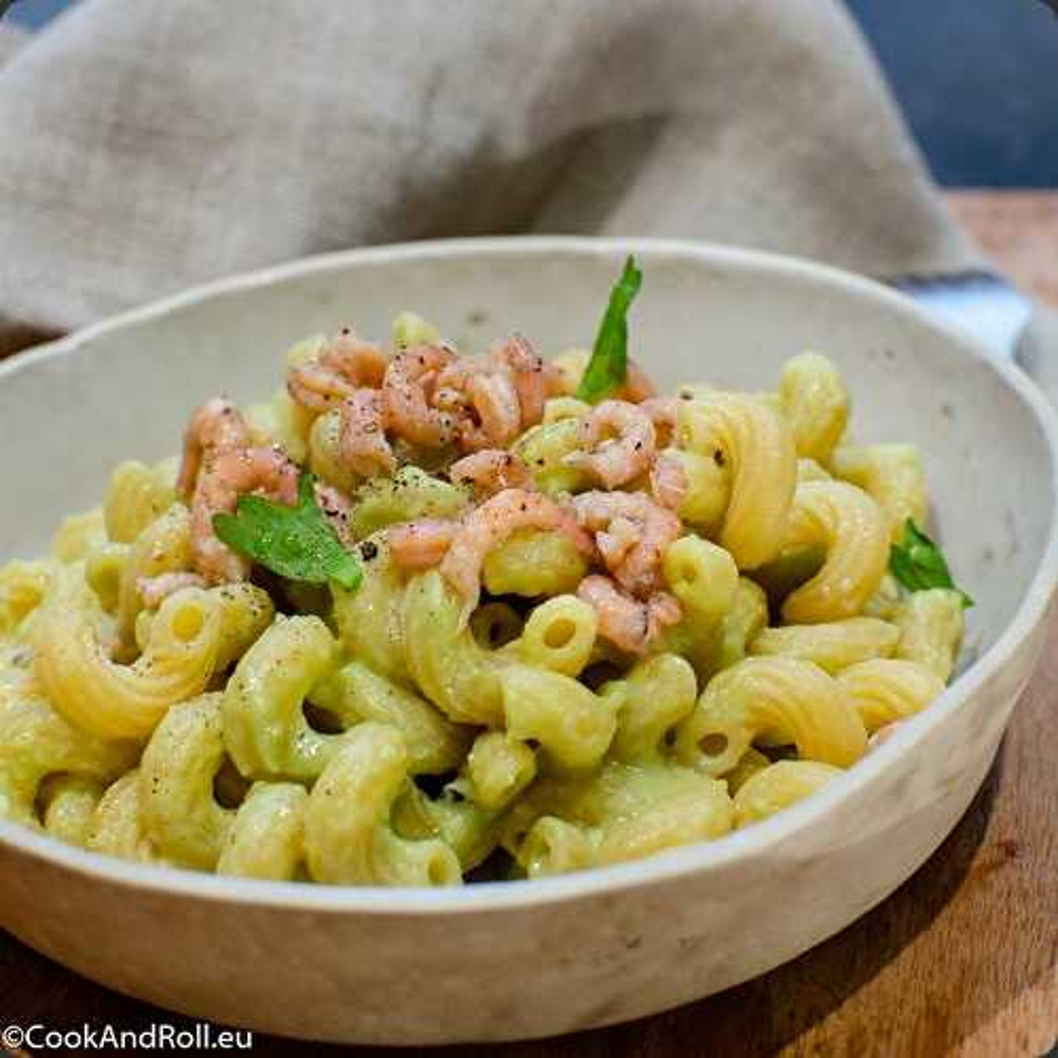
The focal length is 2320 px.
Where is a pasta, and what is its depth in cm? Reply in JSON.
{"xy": [748, 468], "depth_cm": 40.7}
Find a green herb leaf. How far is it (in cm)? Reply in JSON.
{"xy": [290, 538], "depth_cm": 40.5}
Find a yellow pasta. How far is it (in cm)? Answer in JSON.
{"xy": [625, 817], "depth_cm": 38.3}
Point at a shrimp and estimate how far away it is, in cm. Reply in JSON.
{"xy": [494, 534], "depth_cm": 39.1}
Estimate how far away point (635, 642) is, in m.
0.390
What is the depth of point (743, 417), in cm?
41.3
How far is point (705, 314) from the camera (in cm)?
51.7
